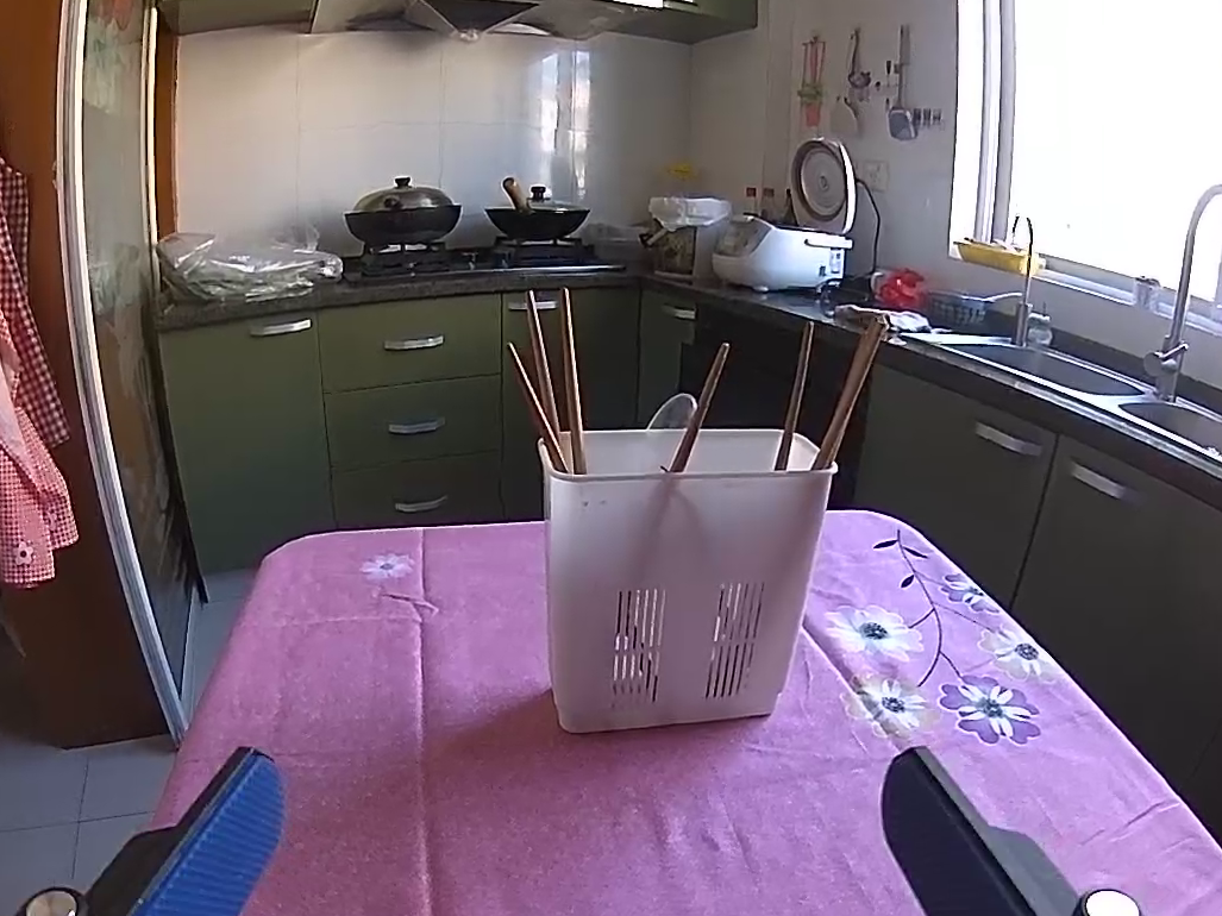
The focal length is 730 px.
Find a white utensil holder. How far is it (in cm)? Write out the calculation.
Position in the image: (677, 577)
Endpoints: (548, 582), (809, 578)
Apparent size = √((809 − 548)² + (582 − 578)²) = 261 px
Physical size ≈ 13.7 cm
Distance = focal length × physical size ÷ apparent size = 730 × 13.7 ÷ 261 = 38.3 cm
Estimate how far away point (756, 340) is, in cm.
148.5
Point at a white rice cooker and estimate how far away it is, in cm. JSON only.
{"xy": [756, 255], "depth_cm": 158.1}
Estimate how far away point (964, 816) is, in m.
0.087
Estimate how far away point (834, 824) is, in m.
0.342
